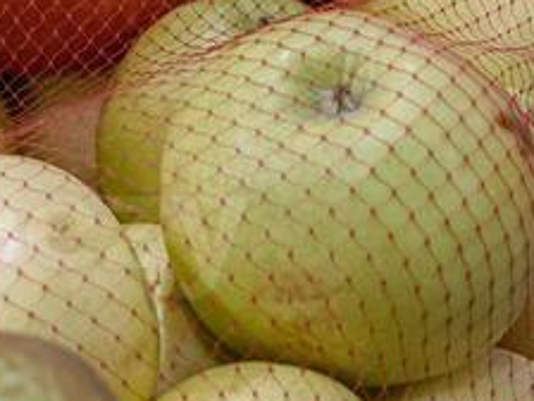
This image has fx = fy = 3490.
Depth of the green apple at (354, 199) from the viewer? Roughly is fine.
Around 650 millimetres.
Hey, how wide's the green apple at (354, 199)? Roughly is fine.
Around 75 millimetres.
